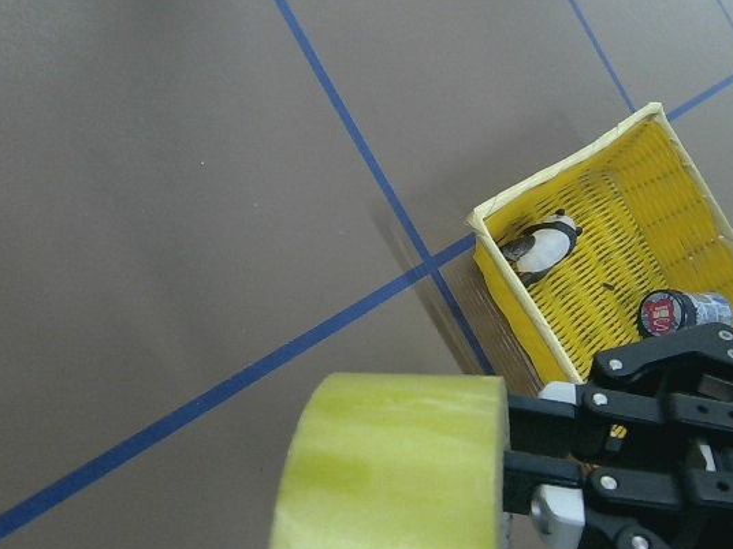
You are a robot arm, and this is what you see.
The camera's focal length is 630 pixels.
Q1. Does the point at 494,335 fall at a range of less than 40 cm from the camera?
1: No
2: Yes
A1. 1

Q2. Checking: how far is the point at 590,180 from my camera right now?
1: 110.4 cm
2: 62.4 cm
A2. 2

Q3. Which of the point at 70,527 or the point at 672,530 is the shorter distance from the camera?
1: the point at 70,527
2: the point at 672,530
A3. 2

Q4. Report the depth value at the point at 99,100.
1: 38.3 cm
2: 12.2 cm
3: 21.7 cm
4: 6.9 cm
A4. 1

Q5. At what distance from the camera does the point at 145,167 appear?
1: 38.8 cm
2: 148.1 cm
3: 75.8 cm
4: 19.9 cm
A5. 1

